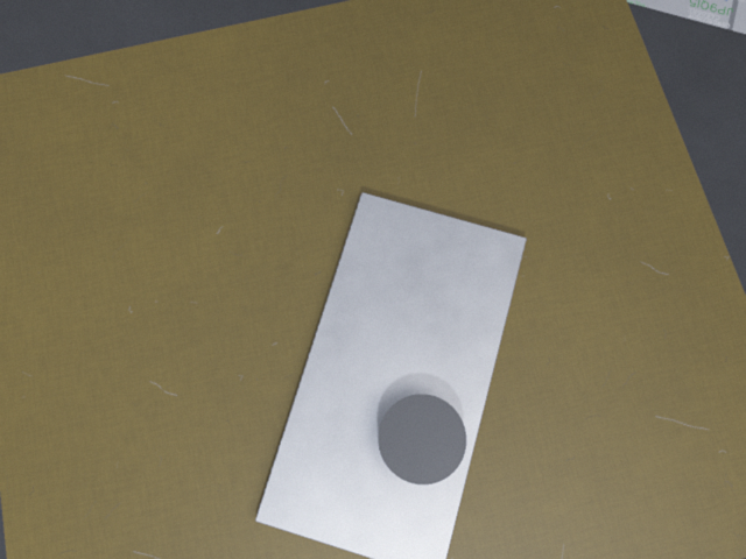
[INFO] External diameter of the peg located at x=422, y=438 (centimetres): 4.9
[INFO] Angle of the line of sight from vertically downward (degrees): 15
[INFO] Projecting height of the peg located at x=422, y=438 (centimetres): 1.8
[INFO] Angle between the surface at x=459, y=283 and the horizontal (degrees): 0
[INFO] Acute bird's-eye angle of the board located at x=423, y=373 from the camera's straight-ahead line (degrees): 17
